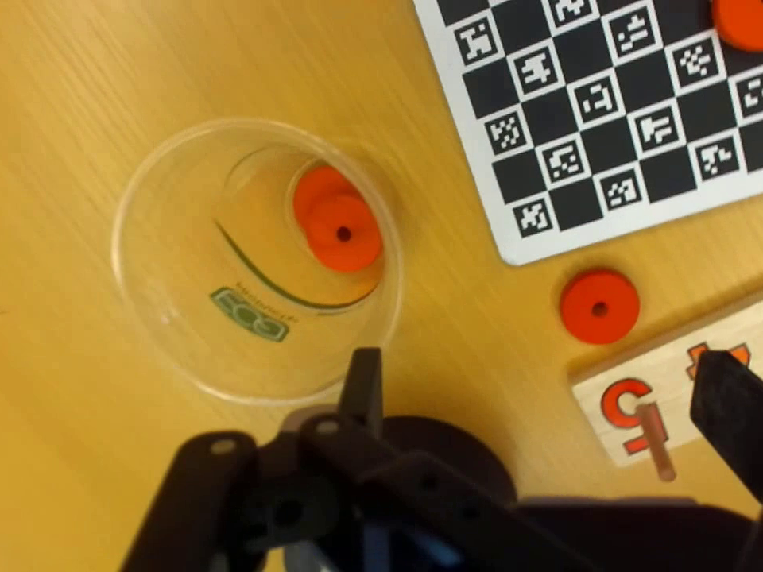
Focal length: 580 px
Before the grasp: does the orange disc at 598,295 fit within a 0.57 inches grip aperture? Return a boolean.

false

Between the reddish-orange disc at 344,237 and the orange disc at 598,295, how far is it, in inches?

5

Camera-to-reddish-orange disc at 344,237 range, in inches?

11

